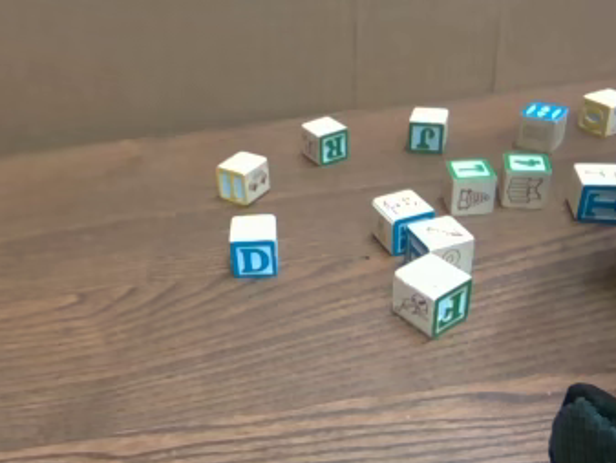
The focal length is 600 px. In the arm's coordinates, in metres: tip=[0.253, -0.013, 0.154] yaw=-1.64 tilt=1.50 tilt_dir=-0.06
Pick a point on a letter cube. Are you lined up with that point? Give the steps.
Letter cube: at (430, 284)
Going straight down, the gripper lands: below the picture
Offset right in the picture ≈ 0.095 m
Offset up in the picture ≈ 0.195 m
Picture right, in the arm's axes = (cos(yaw), sin(yaw)) = (cos(-1.64), sin(-1.64)) = (-0.069, -0.998)
Picture up, in the arm's axes = (-sin(yaw), cos(yaw)) = (0.998, -0.069)
Move = offset right × picture right + offset up × picture up = 0.095 × (-0.069, -0.998) + 0.195 × (0.998, -0.069) = (0.188, -0.108) m
New position = tip + move = (0.253, -0.013) + (0.188, -0.108) = (0.441, -0.121) m
Distance to move = √(0.188² + (-0.108)²) = 0.217 m
Lined up (within 0.02 m)? 0.217 ≥ 0.02, so no
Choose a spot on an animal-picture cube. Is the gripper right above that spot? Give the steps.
Animal-picture cube: at (403, 207)
Going straight down, the gripper lands: below the picture
Offset right in the picture ≈ 0.099 m
Offset up in the picture ≈ 0.276 m
Picture right, in the arm's axes = (cos(yaw), sin(yaw)) = (cos(-1.64), sin(-1.64)) = (-0.069, -0.998)
Picture up, in the arm's axes = (-sin(yaw), cos(yaw)) = (0.998, -0.069)
Move = offset right × picture right + offset up × picture up = 0.099 × (-0.069, -0.998) + 0.276 × (0.998, -0.069) = (0.269, -0.118) m
New position = tip + move = (0.253, -0.013) + (0.269, -0.118) = (0.522, -0.131) m
Distance to move = √(0.269² + (-0.118)²) = 0.294 m
Lined up (within 0.02 m)? 0.294 ≥ 0.02, so no
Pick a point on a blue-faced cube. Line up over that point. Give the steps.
Blue-faced cube: at (253, 229)
Going straight down, the gripper lands: below the picture
Offset right in the picture ≈ -0.001 m
Offset up in the picture ≈ 0.262 m
Picture right, in the arm's axes = (cos(yaw), sin(yaw)) = (cos(-1.64), sin(-1.64)) = (-0.069, -0.998)
Picture up, in the arm's axes = (-sin(yaw), cos(yaw)) = (0.998, -0.069)
Move = offset right × picture right + offset up × picture up = -0.001 × (-0.069, -0.998) + 0.262 × (0.998, -0.069) = (0.262, -0.017) m
New position = tip + move = (0.253, -0.013) + (0.262, -0.017) = (0.515, -0.030) m
Distance to move = √(0.262² + (-0.017)²) = 0.263 m
Lined up already (within 0.02 m)? 0.263 ≥ 0.02, so no
